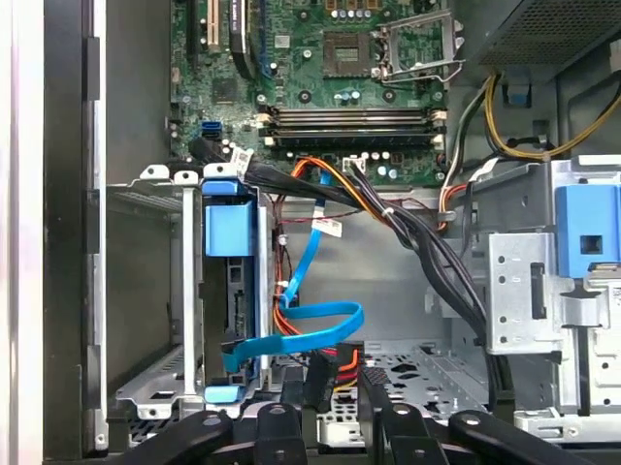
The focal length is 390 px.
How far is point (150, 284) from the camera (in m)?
0.300
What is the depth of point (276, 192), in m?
0.281
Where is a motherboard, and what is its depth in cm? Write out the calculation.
Pixel: (287, 79)
Edge pixels: (172, 93), (444, 93)
Size in pixels = 444 - 172 = 272 px
Physical size ~ 24.3 cm
Depth = focal length * physical size / size in pixels = 390 * 24.3 / 272 = 34.8 cm
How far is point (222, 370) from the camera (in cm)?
20.0
